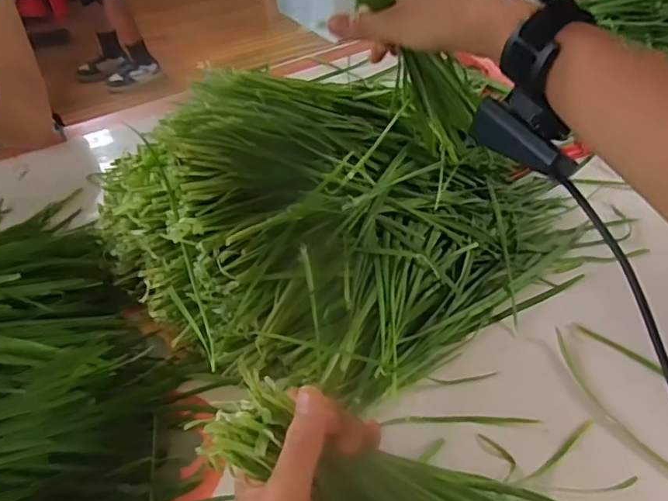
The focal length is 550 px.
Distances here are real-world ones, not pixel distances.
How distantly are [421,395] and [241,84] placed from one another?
319mm

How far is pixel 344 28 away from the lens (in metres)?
0.407

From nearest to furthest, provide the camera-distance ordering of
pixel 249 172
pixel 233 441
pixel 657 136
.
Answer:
pixel 657 136, pixel 233 441, pixel 249 172

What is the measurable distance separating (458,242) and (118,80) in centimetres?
225.4

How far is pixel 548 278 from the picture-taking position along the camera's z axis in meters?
0.461

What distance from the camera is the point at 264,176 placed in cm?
44.9

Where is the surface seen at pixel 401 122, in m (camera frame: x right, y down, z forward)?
(0.065, -0.121, 0.525)

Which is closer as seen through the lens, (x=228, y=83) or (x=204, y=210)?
(x=204, y=210)

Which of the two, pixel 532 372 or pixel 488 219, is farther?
pixel 488 219

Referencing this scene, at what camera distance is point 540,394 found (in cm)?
38.9

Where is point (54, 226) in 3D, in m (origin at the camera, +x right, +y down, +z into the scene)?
(-0.283, -0.025, 0.566)

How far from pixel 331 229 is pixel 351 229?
15 mm

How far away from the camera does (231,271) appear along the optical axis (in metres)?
0.402

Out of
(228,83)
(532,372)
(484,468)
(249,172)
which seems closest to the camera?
(484,468)

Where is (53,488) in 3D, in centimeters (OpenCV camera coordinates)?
(-17.8, 15.1, 34.9)

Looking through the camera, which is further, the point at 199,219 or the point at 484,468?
the point at 199,219

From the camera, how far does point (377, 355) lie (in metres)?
0.392

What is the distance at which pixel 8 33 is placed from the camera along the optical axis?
25.53 inches

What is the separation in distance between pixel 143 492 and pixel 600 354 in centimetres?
34.1

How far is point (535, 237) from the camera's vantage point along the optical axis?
19.25 inches

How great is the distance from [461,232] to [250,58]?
7.335 feet

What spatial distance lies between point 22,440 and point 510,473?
0.315 meters

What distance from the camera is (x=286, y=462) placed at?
27.0 cm
